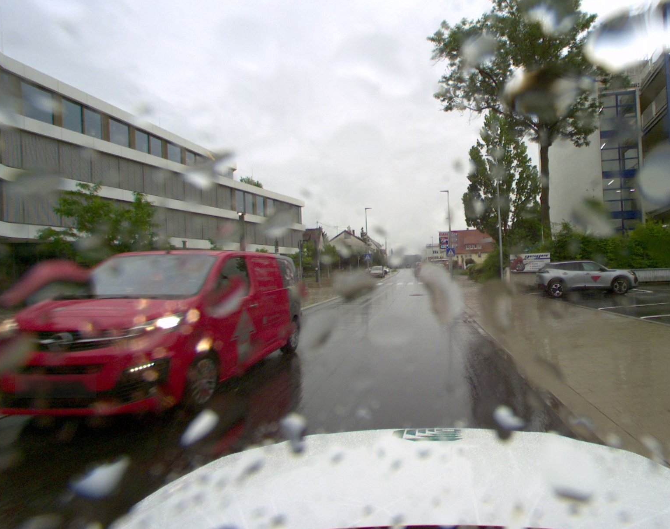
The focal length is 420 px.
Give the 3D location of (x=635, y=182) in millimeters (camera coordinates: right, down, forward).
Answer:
(23261, -6332, 29048)

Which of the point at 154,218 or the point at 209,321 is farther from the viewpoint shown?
the point at 154,218

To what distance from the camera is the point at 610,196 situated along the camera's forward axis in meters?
34.2

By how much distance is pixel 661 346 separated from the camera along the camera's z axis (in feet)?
20.2

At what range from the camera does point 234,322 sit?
575cm

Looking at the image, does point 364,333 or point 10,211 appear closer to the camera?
point 10,211

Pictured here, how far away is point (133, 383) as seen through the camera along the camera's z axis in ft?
15.9

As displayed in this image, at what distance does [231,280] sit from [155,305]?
2.70ft

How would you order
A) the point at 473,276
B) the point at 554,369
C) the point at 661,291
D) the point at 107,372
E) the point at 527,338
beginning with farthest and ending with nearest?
the point at 473,276 → the point at 661,291 → the point at 527,338 → the point at 554,369 → the point at 107,372

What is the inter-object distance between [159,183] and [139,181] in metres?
2.39

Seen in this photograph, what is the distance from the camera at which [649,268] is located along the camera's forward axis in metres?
19.7

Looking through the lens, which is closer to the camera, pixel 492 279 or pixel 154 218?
pixel 154 218

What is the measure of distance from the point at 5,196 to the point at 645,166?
47890 millimetres

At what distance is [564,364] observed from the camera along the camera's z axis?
5.81 m

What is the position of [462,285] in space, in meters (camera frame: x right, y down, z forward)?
(9.47, 1.57, 30.21)

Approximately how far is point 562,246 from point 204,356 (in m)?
22.4

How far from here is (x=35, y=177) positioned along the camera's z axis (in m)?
39.3

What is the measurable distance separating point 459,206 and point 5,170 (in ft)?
114

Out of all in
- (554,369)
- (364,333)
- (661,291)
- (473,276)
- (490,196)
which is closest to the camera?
(554,369)

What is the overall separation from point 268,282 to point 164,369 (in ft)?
8.07

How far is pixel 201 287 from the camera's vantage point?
527 cm

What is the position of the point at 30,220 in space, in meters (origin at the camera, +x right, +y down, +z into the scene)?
(-23.28, -3.45, 39.09)

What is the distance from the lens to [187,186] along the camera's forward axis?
178ft
